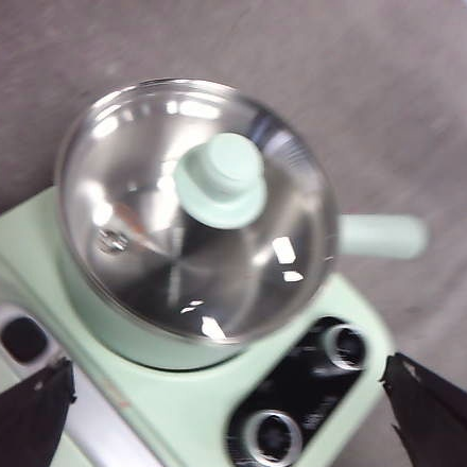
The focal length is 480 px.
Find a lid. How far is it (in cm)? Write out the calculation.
Position in the image: (197, 207)
Endpoints: (70, 133), (320, 286)
Apparent span = √((320 - 70)² + (286 - 133)²) = 293 px
True span ≈ 15.6 cm
Depth = focal length × true span / apparent span = 480 × 15.6 / 293 = 25.6 cm
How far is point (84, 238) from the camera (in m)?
0.240
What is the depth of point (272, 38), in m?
0.536
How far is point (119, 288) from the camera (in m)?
0.234
